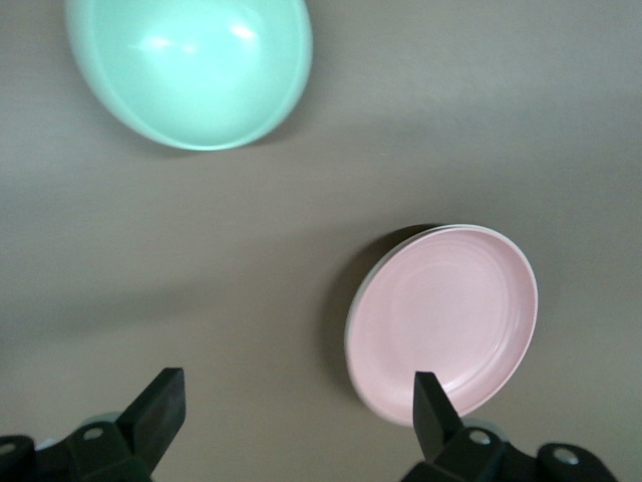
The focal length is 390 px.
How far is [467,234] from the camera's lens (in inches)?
13.65

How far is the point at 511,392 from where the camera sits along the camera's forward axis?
43.7cm

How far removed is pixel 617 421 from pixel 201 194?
22.22 inches

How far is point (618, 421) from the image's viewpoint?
0.49m

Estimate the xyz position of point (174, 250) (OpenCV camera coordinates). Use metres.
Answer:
(-0.123, 0.004, 0.319)

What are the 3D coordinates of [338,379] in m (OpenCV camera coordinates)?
(0.014, 0.132, 0.384)

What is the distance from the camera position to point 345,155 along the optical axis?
12.95 inches

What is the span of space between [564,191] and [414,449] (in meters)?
0.32

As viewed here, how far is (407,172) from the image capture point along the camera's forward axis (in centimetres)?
34.5

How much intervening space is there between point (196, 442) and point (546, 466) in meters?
0.35

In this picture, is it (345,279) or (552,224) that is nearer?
(345,279)

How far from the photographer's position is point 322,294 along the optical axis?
357 mm

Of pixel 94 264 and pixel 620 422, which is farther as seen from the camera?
pixel 620 422

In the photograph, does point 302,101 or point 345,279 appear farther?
point 345,279

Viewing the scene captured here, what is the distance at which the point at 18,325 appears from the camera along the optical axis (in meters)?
0.31

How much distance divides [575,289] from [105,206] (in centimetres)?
46.6

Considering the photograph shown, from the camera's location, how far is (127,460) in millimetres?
87

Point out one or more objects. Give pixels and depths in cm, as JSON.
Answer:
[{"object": "beige plate", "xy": [349, 326], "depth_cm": 34.1}, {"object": "pink plate", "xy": [445, 322], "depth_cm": 37.8}]
